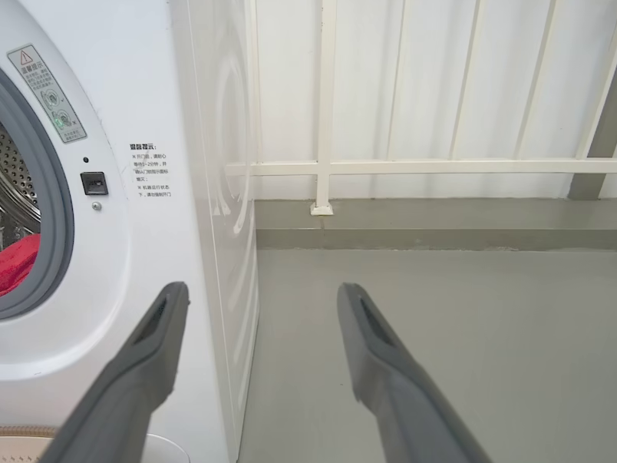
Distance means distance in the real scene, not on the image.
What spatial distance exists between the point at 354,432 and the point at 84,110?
605 millimetres

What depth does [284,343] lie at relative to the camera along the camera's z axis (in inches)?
31.69

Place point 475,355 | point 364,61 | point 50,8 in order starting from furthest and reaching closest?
point 364,61
point 475,355
point 50,8

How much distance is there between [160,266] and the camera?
1.124ft

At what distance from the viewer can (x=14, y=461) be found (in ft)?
1.410

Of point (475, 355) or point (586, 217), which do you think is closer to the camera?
point (475, 355)

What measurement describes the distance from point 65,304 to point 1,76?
0.763ft

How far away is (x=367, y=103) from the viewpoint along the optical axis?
1.248 m

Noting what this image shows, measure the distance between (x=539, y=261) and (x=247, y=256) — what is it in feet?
2.992

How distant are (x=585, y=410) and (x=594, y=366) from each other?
133mm

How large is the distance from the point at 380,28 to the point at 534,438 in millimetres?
1078

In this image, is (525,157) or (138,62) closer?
(138,62)

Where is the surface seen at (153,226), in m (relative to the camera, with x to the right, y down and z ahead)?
(-0.140, -0.004, 0.326)

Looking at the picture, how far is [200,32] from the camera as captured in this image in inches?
12.89

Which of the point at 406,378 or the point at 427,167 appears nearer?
the point at 406,378

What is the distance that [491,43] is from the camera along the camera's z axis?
1.203 meters

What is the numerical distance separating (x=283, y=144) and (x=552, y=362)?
0.914 metres

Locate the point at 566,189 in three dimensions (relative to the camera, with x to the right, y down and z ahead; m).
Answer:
(0.869, -0.138, 1.421)

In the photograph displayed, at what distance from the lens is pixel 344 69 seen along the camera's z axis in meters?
1.207

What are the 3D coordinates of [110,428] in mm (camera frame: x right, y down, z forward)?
(-34, 34, 58)

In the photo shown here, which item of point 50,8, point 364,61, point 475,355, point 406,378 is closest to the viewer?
point 406,378

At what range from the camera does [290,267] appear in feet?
3.619

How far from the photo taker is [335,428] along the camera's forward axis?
0.623 meters
